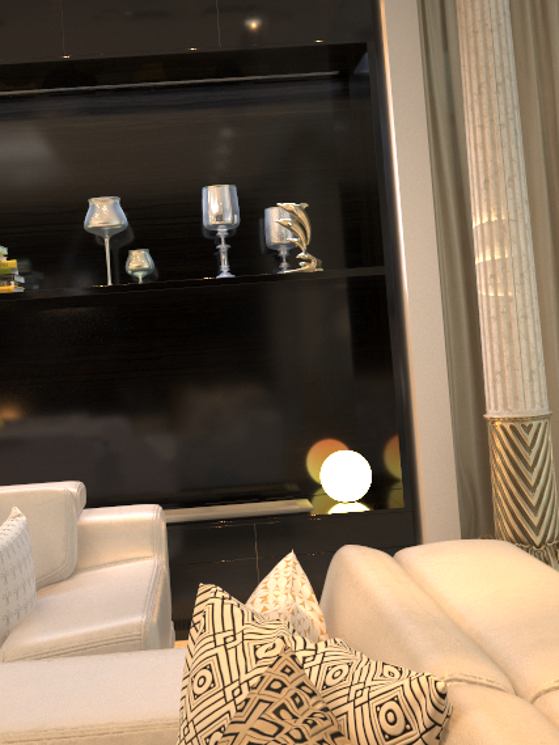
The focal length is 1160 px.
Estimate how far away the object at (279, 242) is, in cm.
500.6
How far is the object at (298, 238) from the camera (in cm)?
476.2
